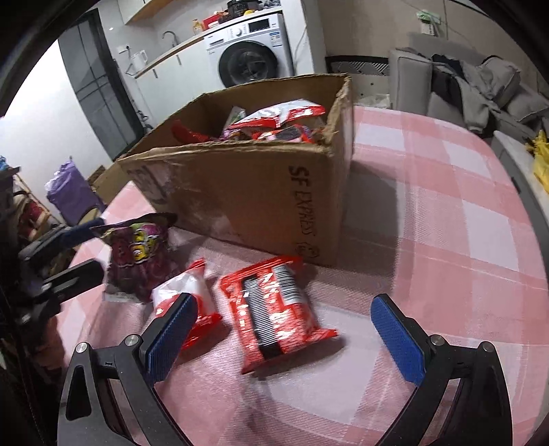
Quick one: depth of the surface at (378, 83)? Measure in cm. Answer: About 142.6 cm
Which is nearer to us in this shot, the surface at (128, 289) or the surface at (270, 91)? Answer: The surface at (128, 289)
Farther one, the surface at (256, 219) or the surface at (385, 186)? Answer: The surface at (385, 186)
Find the depth of the surface at (201, 89). Measure in cm. Answer: About 157.9 cm
What is the distance between the camera and the surface at (285, 164)? Measure in cm. Answer: About 10.1 cm
What is the distance between the surface at (201, 89) and the surface at (128, 289), measured point to point? Measure in cm. Answer: About 216.9 cm
